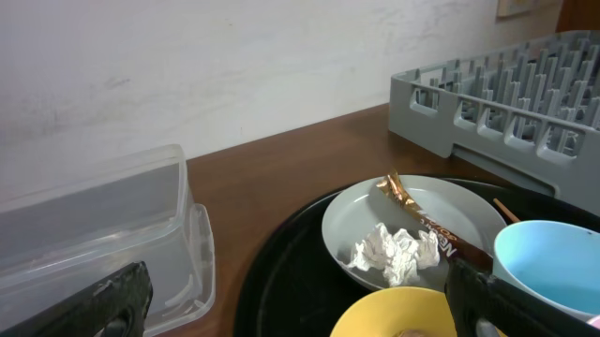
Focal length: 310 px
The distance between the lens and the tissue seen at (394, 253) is 27.4 cm.
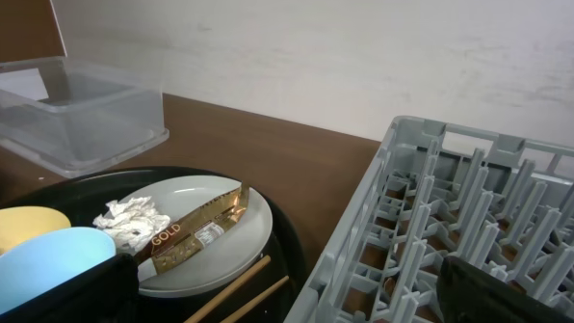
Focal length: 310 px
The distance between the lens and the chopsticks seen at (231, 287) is 29.0 cm.
